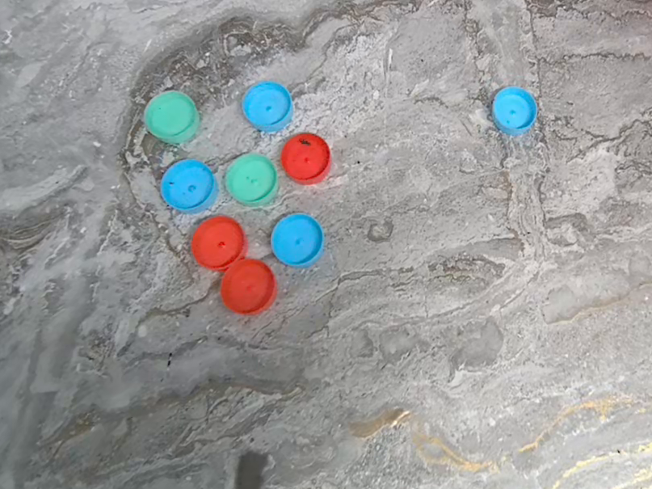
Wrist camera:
The camera depth at the spot at x=551, y=124 is 0.300 m.
Looking at the spot at x=534, y=427 and the spot at x=393, y=110, the camera sits closer to the spot at x=534, y=427.
From the lens, the spot at x=439, y=436 is about 0.267 m away.
From the viewpoint of this photo, the spot at x=205, y=453 is 0.280 m away.
